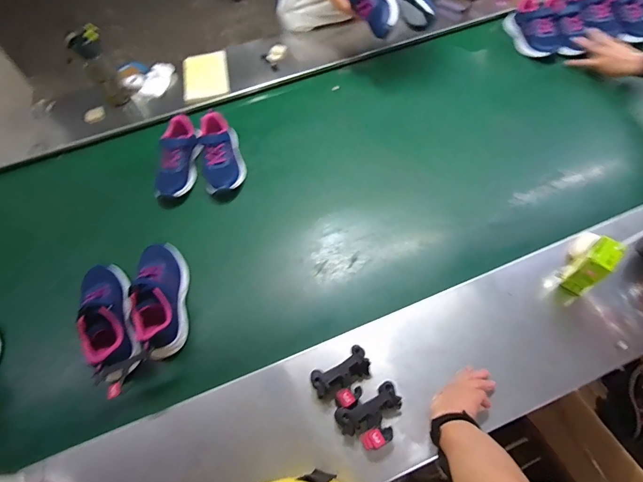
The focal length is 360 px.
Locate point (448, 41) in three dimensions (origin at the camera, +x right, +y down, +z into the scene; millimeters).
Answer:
(411, -645, 1164)

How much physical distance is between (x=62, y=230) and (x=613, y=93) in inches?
69.67

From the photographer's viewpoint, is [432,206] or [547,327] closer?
[547,327]

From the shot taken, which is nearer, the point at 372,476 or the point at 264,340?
the point at 372,476

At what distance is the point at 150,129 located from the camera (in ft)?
3.554

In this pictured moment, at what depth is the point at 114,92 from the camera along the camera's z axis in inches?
40.87

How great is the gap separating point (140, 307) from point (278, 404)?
32.0 centimetres

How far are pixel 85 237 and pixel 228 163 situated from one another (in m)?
0.631

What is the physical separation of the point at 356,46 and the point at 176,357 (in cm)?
109.0

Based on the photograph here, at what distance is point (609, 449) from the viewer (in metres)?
0.783

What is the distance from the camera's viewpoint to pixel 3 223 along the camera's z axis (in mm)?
1037

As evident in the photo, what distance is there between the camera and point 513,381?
2.025ft

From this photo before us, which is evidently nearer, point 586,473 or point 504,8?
point 586,473

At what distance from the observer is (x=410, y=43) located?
1.176m

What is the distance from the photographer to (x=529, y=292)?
693 mm

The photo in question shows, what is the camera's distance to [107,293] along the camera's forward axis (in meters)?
0.715

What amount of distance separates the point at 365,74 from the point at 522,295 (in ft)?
2.616

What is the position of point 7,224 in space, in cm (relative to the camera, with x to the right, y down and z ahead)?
(-90.8, -4.8, 104.4)

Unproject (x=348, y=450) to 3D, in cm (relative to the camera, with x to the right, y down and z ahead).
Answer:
(4.4, 34.1, 58.7)

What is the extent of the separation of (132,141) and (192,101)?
22.1 cm

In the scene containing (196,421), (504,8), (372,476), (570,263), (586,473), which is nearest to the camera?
(372,476)

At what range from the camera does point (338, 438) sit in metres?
0.600

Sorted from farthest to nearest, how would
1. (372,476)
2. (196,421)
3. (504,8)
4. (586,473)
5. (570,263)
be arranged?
(504,8)
(586,473)
(570,263)
(196,421)
(372,476)
